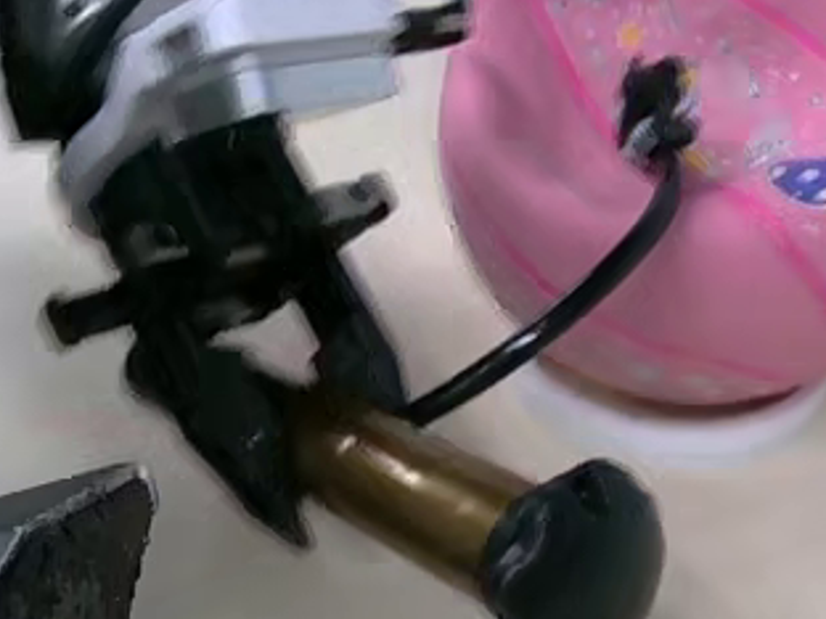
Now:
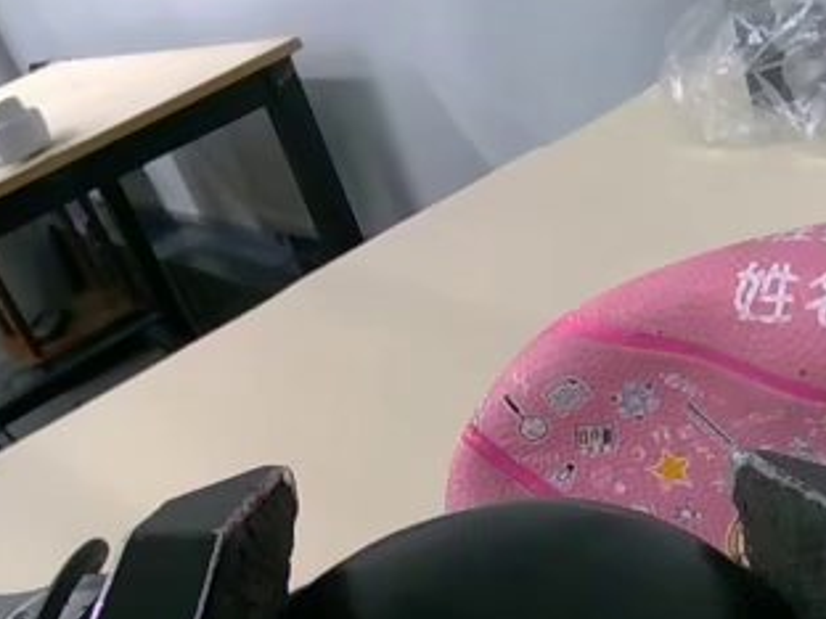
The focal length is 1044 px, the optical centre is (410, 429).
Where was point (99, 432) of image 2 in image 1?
hidden
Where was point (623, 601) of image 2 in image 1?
on the gripper
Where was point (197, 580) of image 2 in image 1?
on the gripper
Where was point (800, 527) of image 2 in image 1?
on the gripper
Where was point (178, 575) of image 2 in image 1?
on the gripper
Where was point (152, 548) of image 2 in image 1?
on the gripper
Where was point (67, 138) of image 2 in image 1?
out of view
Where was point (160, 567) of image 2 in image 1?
on the gripper
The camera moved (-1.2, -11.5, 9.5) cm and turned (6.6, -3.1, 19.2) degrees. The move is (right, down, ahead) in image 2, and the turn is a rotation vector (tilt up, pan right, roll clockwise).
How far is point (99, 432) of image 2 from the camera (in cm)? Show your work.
Match in image 1: hidden, so can't triangulate
Depth by eye ≈ 65.7 cm
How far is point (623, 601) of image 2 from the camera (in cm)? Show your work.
Match in image 1: it moves with the camera, so can't triangulate
Depth by eye ≈ 7.6 cm
